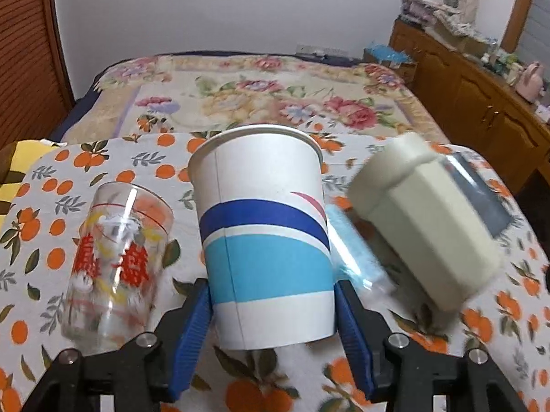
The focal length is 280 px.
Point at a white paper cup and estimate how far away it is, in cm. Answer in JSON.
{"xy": [265, 239], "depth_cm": 9.9}
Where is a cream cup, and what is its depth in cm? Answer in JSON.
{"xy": [424, 226], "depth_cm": 18.2}
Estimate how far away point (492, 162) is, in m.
1.15
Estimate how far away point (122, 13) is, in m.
1.31
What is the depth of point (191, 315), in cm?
9.0
